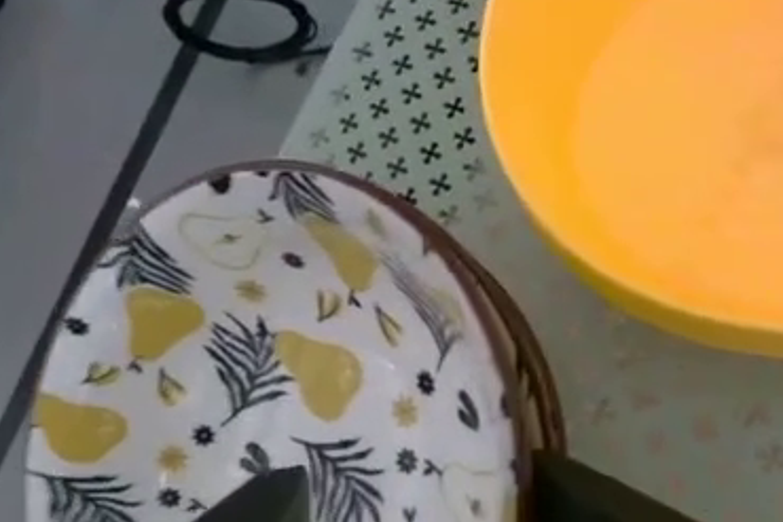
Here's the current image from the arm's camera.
[request] Looking at the image, how far left or right of the fingertips is the yellow bowl at x=561, y=11?
[A] 0.04 meters to the right [B] 0.04 meters to the left
[reply] [A] 0.04 meters to the right
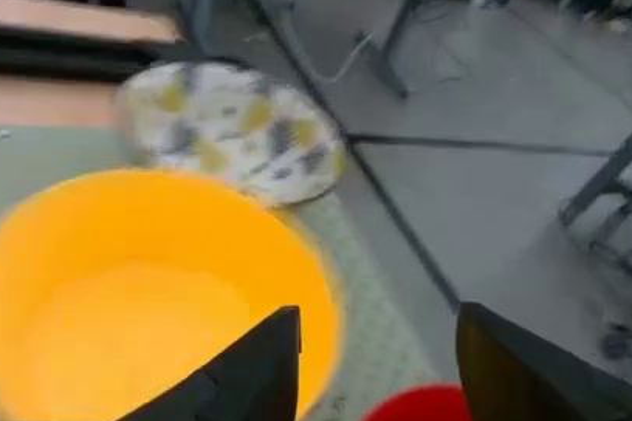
[request] Looking at the image, how far left or right of the fingertips is the plain yellow bowl at x=140, y=263?
[A] 0.09 meters to the right [B] 0.09 meters to the left
[reply] [B] 0.09 meters to the left
